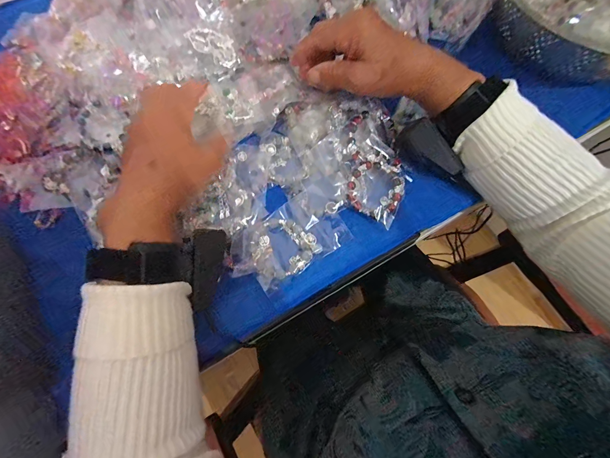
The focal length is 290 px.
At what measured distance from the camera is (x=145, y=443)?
7.32 inches

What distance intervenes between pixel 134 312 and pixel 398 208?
10.17 inches

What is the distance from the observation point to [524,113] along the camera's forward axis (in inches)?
10.59

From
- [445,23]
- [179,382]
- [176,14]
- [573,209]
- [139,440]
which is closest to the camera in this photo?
[139,440]

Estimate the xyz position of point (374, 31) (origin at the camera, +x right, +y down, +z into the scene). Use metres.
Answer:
(0.063, -0.175, 0.260)

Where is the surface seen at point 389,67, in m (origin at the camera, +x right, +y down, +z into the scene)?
(0.078, -0.148, 0.269)

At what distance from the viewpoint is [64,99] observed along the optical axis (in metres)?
0.35

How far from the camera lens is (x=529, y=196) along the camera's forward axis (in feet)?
0.92

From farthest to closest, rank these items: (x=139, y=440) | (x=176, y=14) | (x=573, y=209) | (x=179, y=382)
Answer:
(x=176, y=14) → (x=573, y=209) → (x=179, y=382) → (x=139, y=440)

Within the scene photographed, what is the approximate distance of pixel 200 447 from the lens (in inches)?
8.37

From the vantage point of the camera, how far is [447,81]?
0.885 feet

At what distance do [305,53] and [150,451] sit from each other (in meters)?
0.36

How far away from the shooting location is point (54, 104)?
346 mm

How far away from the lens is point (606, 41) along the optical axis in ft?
1.11

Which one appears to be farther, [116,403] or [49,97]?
[49,97]

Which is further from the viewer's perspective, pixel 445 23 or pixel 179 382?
pixel 445 23

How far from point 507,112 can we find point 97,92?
1.397ft

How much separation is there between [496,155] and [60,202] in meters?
0.44

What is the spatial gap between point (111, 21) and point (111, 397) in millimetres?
424

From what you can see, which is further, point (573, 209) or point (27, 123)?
point (27, 123)

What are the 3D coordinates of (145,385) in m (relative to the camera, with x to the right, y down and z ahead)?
(-0.106, 0.104, 0.196)

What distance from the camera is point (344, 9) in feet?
1.24

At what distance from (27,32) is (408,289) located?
2.247 ft
